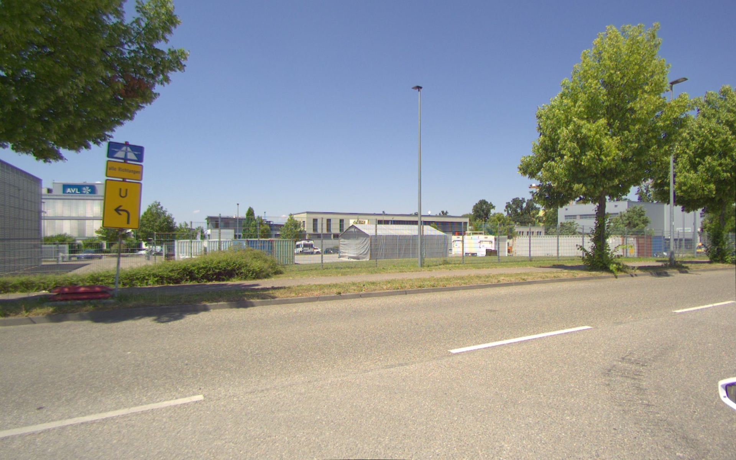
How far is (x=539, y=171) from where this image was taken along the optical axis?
44.9 ft

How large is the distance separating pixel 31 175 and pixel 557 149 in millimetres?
48250

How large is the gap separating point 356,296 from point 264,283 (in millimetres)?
2803

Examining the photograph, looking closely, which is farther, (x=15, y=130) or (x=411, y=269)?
(x=411, y=269)

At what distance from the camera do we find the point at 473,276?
35.5 ft

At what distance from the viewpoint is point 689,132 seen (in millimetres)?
19405

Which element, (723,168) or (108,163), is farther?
(723,168)

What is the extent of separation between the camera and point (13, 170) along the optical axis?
111 feet

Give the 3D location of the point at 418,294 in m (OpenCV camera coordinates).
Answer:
(1.09, 1.35, 8.62)

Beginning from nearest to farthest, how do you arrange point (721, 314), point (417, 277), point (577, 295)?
point (721, 314) < point (577, 295) < point (417, 277)

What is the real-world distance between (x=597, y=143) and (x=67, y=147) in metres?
15.3

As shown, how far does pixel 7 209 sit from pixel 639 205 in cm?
8614

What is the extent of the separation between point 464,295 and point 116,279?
9.14 metres

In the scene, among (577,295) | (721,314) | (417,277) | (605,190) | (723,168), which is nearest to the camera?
(721,314)

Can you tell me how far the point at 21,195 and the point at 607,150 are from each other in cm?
4724

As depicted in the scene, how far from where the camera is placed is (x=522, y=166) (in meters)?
16.1

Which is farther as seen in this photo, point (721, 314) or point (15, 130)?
point (721, 314)

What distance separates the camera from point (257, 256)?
12597 millimetres

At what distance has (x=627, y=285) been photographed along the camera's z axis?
35.7 feet

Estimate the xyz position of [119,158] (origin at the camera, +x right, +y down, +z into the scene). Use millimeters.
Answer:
(-4843, -1375, 7278)

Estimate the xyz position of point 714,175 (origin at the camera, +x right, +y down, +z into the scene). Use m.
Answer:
(16.98, -2.71, 18.65)

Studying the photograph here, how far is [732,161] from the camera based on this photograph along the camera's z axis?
18.2m

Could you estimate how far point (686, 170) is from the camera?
18.6 m
